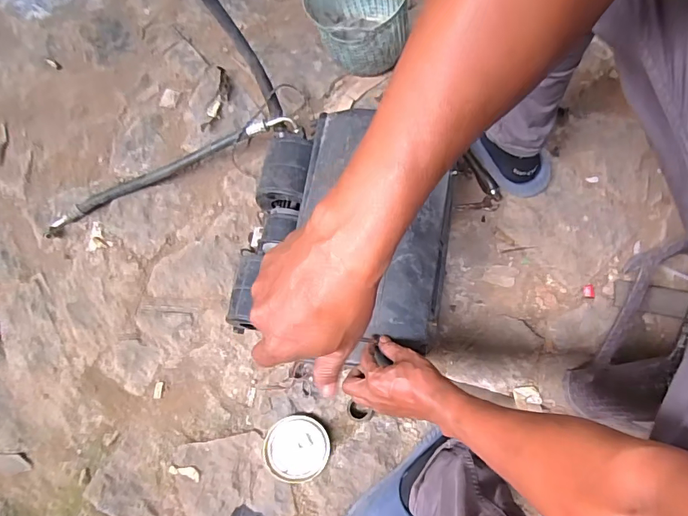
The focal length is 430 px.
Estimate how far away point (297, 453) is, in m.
0.717
